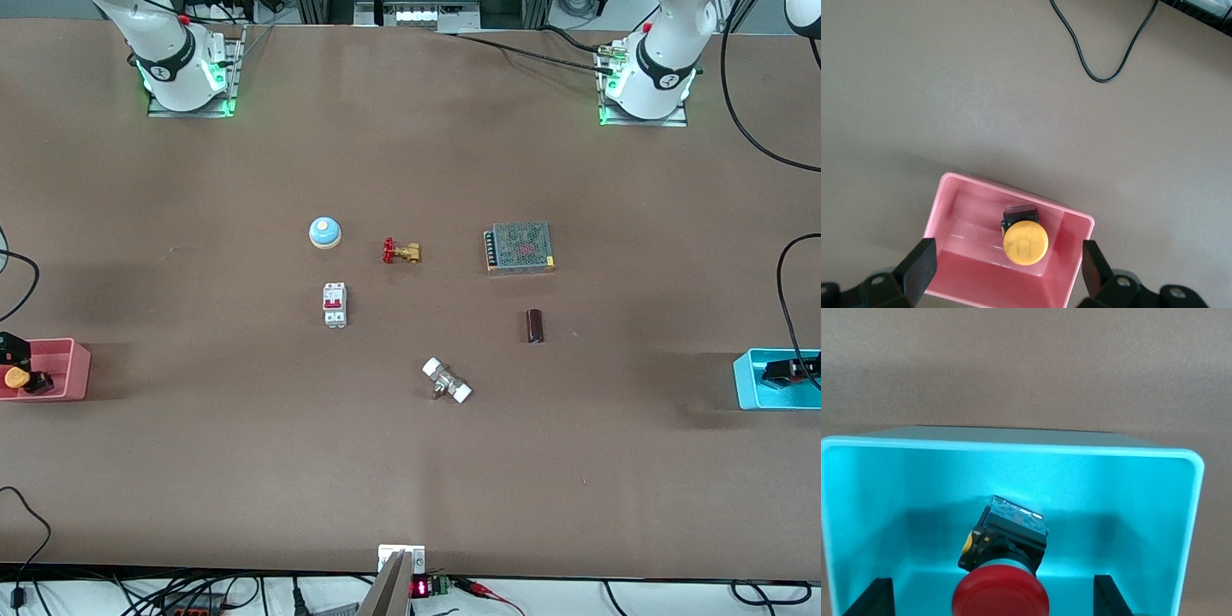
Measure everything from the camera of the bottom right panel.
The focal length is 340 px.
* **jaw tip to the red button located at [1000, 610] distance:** 3.7 cm.
